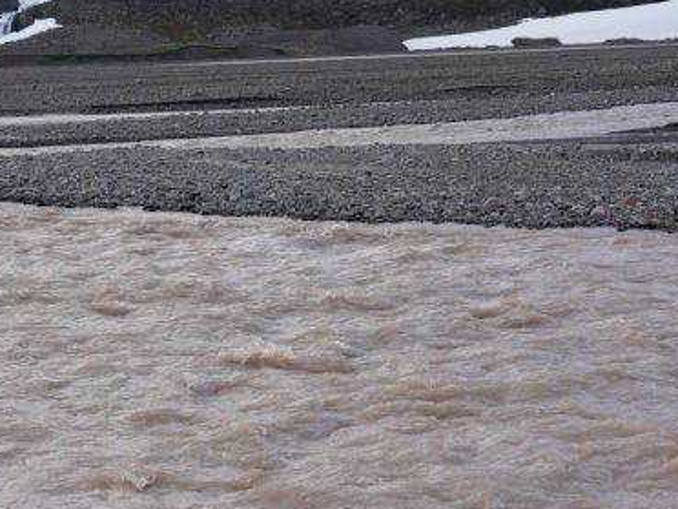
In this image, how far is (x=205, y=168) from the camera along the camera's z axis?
72.6 feet

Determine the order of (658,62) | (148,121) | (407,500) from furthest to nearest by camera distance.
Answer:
(658,62) > (148,121) > (407,500)

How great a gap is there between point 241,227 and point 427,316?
5219 millimetres

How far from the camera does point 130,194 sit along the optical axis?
19.5 metres

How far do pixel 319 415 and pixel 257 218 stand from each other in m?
8.25

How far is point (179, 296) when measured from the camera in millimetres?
13199

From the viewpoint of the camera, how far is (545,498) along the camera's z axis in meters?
7.81

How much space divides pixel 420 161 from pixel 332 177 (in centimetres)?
216

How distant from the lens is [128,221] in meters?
17.7

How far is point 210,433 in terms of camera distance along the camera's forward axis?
9.07 m

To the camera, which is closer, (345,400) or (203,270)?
(345,400)

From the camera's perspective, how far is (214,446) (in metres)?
8.82

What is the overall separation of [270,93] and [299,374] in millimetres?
28525

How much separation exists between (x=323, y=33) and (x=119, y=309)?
5070 cm

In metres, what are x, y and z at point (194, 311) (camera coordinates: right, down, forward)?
(-1.22, 0.47, 12.61)

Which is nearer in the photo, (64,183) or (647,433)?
(647,433)

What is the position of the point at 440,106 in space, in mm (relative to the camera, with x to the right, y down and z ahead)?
(2153, -3172, 32965)

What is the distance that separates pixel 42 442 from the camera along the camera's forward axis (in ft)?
29.3

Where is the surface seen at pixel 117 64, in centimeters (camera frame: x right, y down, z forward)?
(-834, -713, 5668)

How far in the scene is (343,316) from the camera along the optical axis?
40.1ft

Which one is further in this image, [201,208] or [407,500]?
[201,208]

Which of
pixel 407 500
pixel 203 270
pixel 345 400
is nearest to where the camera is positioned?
pixel 407 500

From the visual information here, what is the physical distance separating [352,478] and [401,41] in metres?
54.2
